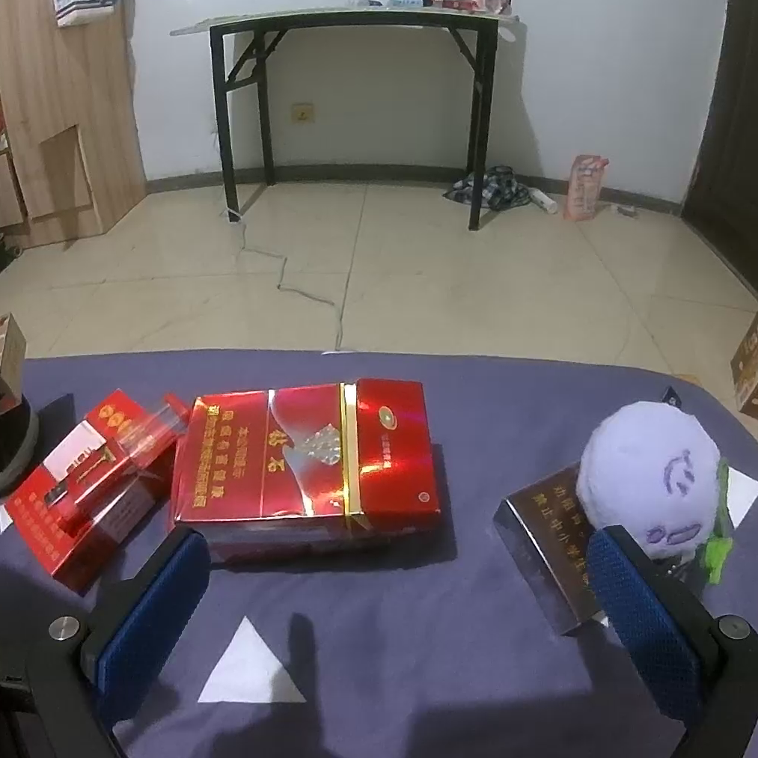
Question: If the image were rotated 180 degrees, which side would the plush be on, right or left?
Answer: Left

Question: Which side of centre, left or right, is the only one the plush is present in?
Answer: Right

